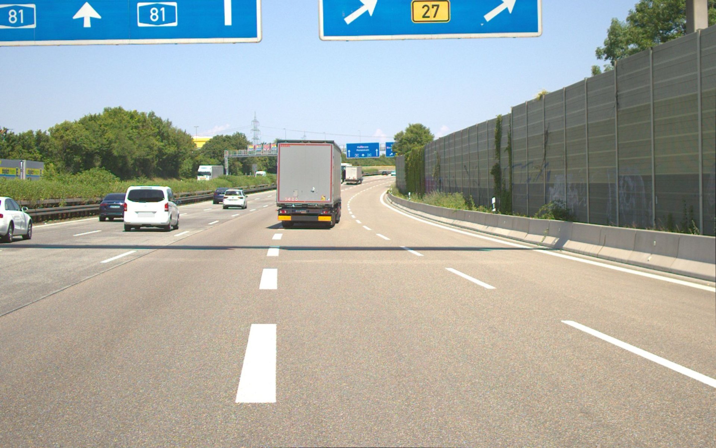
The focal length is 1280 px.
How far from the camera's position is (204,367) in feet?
37.9

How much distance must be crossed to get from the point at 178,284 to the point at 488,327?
7.98 metres

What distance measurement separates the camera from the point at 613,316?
1689 centimetres

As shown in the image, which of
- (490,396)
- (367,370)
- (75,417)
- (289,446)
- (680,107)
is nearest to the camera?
(289,446)

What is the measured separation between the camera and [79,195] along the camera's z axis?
229ft

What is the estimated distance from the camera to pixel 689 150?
33588mm

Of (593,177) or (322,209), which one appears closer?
(593,177)

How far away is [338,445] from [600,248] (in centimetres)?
2801

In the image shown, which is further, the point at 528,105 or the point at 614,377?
the point at 528,105

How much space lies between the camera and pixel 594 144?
44.7 meters

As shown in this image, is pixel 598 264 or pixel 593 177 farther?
pixel 593 177

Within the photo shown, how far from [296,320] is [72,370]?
205 inches

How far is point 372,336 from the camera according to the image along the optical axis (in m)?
14.1

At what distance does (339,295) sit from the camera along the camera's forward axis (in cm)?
1965

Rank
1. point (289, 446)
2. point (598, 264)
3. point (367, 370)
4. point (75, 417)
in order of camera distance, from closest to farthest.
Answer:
point (289, 446) < point (75, 417) < point (367, 370) < point (598, 264)

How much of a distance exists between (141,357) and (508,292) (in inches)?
391

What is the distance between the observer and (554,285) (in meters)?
22.8

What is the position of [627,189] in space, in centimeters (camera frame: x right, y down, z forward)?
(852, -92, 4009)

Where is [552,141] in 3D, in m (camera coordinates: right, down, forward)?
(8.07, -3.19, 52.53)

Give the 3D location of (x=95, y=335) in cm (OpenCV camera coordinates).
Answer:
(-283, 125, 1388)

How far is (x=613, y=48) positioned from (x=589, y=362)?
202 feet

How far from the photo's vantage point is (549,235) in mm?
42762

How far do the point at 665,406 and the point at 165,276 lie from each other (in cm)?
1537
